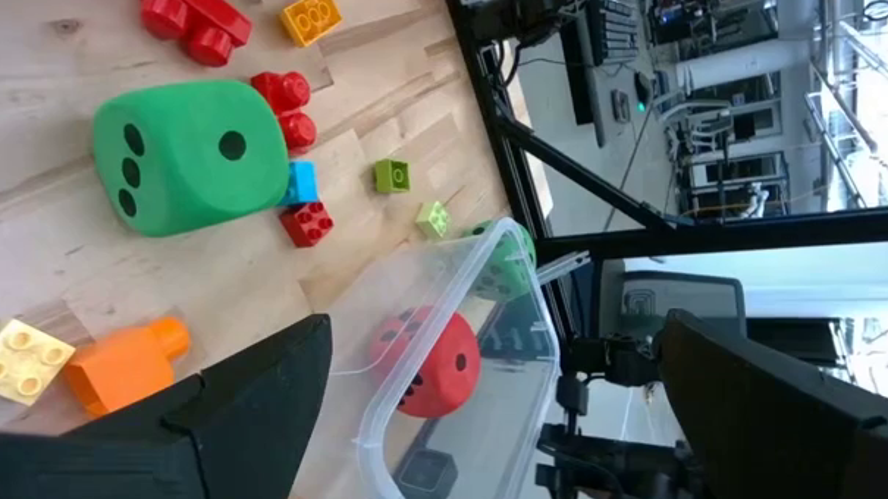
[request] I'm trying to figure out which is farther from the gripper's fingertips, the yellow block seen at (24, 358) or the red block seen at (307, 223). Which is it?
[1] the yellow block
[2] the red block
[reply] [2]
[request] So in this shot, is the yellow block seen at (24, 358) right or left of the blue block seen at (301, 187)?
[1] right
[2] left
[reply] [2]
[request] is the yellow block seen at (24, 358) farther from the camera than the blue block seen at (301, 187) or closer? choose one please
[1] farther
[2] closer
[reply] [2]
